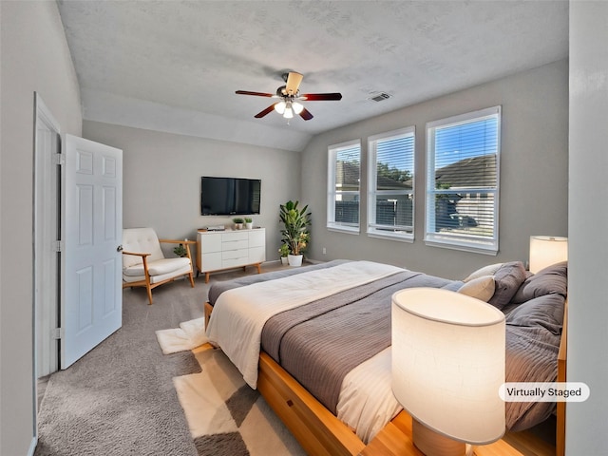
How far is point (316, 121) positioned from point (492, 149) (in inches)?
111

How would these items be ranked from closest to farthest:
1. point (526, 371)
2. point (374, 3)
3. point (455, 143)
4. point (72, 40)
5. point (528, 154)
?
point (526, 371) < point (374, 3) < point (72, 40) < point (528, 154) < point (455, 143)

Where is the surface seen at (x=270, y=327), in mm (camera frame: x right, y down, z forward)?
(-215, 633, 1717)

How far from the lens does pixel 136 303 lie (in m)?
3.54

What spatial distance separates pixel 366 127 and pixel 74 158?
13.7 feet

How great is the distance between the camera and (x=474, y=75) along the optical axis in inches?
123

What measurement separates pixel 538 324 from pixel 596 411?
1.07 m

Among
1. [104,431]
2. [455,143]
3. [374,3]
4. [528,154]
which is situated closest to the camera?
[104,431]

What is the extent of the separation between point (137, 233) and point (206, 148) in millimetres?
1957

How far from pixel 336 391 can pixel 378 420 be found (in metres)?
0.23

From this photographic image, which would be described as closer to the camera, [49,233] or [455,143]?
[49,233]

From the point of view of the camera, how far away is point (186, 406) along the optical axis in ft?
5.80

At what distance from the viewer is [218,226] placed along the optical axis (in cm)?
521

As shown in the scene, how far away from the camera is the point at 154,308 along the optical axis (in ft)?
11.1

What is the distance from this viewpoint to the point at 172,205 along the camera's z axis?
474 centimetres

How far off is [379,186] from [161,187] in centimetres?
381

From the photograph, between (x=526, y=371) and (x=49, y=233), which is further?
(x=49, y=233)

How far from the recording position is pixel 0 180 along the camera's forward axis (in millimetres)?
1065

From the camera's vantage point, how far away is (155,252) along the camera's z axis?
4.29 meters

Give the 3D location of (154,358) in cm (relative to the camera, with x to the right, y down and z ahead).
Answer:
(-128, 112, 230)

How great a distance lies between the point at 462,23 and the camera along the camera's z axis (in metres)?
2.21

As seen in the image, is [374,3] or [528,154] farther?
[528,154]

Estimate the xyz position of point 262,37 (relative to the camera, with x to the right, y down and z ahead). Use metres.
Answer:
(-0.37, -1.70, 2.41)
